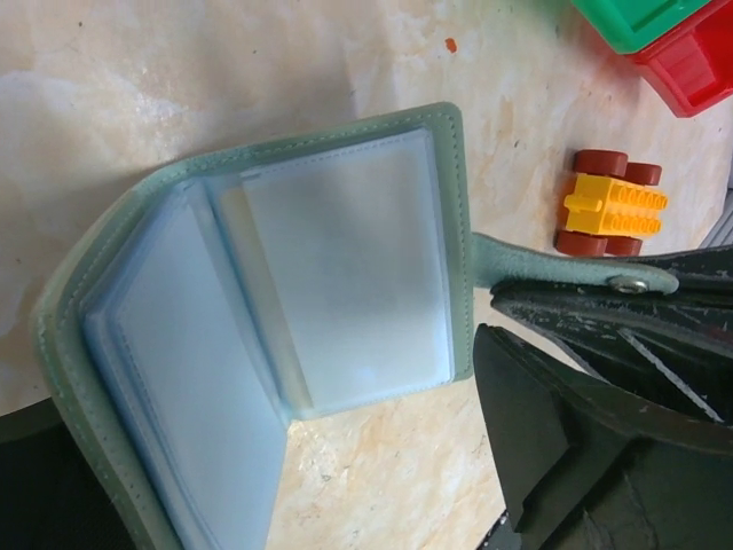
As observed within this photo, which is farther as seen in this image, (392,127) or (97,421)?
(392,127)

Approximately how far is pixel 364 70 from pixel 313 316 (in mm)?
88

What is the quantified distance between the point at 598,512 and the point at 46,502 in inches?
3.43

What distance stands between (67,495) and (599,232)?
11.08 inches

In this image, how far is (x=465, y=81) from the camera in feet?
0.69

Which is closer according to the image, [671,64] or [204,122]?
[204,122]

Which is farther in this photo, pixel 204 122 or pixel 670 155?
pixel 670 155

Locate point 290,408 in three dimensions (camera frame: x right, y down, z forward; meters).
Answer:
(-0.026, 0.046, 0.169)

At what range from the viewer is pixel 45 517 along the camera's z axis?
0.234ft

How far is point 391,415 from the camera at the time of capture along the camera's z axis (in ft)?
0.77

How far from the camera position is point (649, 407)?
88 mm

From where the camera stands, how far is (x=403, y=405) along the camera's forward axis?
0.24 m

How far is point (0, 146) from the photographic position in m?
0.10

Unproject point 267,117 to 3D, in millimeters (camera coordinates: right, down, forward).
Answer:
(-30, -48, 150)

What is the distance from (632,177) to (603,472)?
11.90 inches

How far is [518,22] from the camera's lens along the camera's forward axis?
0.23 metres

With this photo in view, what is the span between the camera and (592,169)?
29.1 cm
